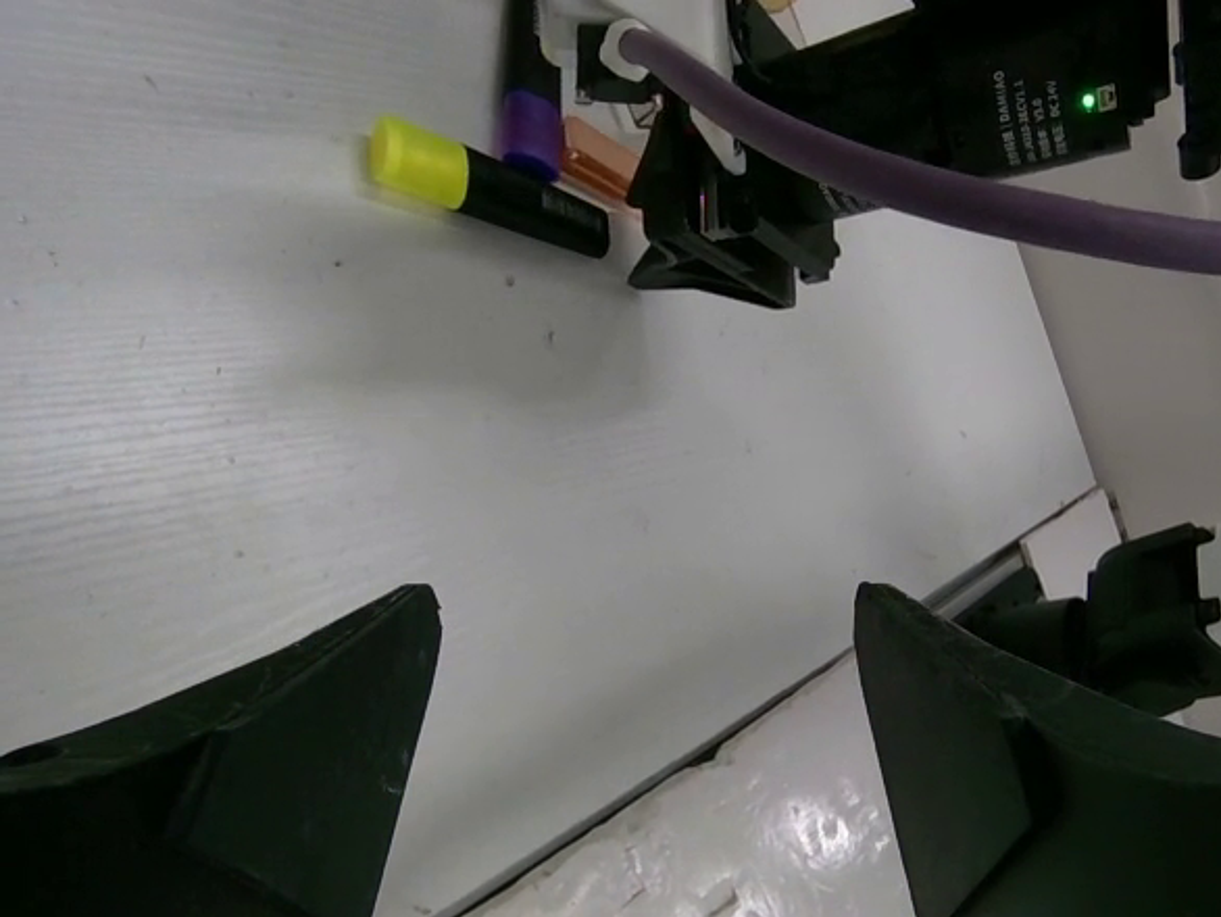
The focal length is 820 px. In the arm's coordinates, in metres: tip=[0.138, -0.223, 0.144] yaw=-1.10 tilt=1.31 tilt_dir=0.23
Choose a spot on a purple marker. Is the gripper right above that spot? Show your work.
Purple marker: pixel (530, 109)
Going straight down, the gripper lands at: (347, 680)
Error right in the image ~ 0.038 m
Error up in the image ~ 0.235 m
Image right, in the arm's axes = (cos(yaw), sin(yaw)) = (cos(-1.10), sin(-1.10)) = (0.454, -0.891)
Image up, in the arm's axes = (-sin(yaw), cos(yaw)) = (0.891, 0.454)
Move = error right * image right + error up * image up = 0.038 * (0.454, -0.891) + 0.235 * (0.891, 0.454) = (0.227, 0.073) m
New position = tip + move = (0.138, -0.223) + (0.227, 0.073) = (0.365, -0.150) m
Distance to move = sqrt(0.227**2 + 0.073**2) = 0.238 m
Lined up (within 0.02 m)? 0.238 >= 0.02, so no
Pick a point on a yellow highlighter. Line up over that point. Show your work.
Yellow highlighter: pixel (424, 165)
Going straight down, the gripper lands at: (347, 680)
Error right in the image ~ -0.004 m
Error up in the image ~ 0.182 m
Image right, in the arm's axes = (cos(yaw), sin(yaw)) = (cos(-1.10), sin(-1.10)) = (0.454, -0.891)
Image up, in the arm's axes = (-sin(yaw), cos(yaw)) = (0.891, 0.454)
Move = error right * image right + error up * image up = -0.004 * (0.454, -0.891) + 0.182 * (0.891, 0.454) = (0.160, 0.086) m
New position = tip + move = (0.138, -0.223) + (0.160, 0.086) = (0.298, -0.137) m
Distance to move = sqrt(0.160**2 + 0.086**2) = 0.182 m
Already lined up (within 0.02 m)? 0.182 >= 0.02, so no
